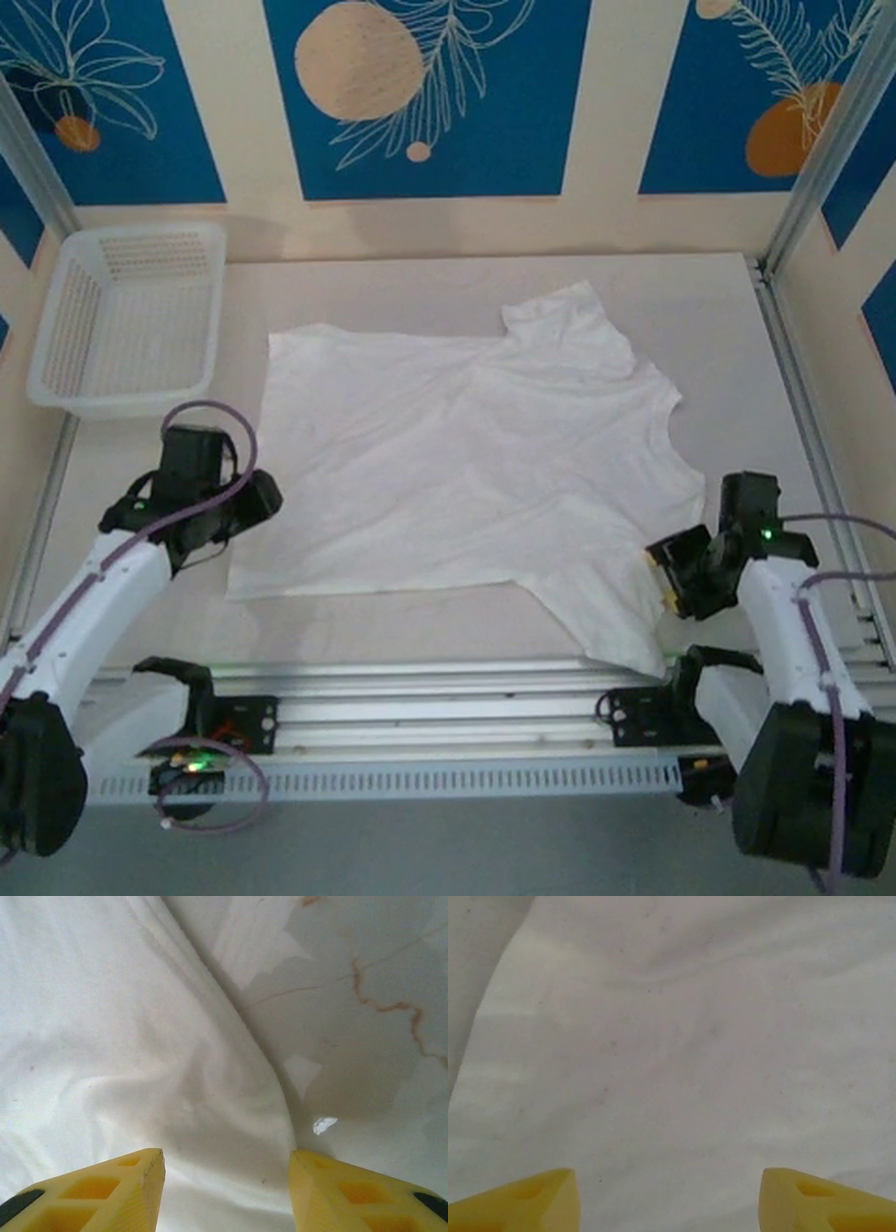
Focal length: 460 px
Operator: How far forward is the shirt at (754, 1011), measured from the fingertips along where the gripper points? (Unit: mm)
Robot: 109 millimetres
Operator: Is the shirt at (754, 1011) on the left or right of the gripper as seen in the photo?
Robot: right
